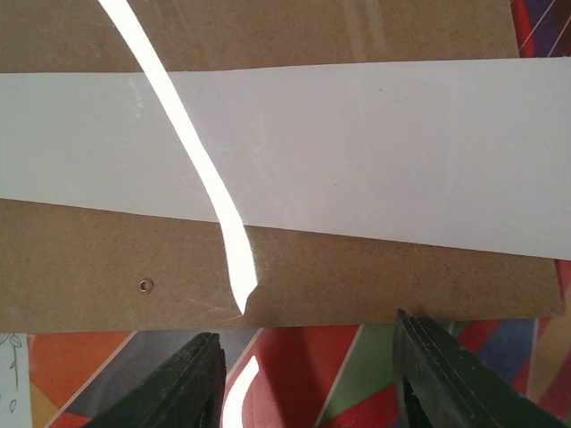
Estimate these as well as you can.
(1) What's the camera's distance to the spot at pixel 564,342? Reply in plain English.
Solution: 3.2 in or so.
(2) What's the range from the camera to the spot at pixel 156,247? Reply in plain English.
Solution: It's 4.8 in away.
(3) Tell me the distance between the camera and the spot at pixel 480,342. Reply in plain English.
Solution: The spot at pixel 480,342 sits about 3.5 in away.
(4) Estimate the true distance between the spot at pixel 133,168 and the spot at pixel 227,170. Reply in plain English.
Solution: Just about 1.4 in.
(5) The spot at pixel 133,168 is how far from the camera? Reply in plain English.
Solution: The camera is 5.1 in from the spot at pixel 133,168.
